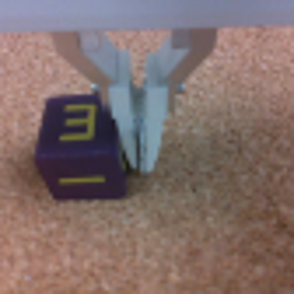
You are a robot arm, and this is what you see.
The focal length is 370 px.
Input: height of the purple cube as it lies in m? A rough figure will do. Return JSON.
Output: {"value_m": 0.03}
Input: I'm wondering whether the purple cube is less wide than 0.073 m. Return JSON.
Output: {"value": true}
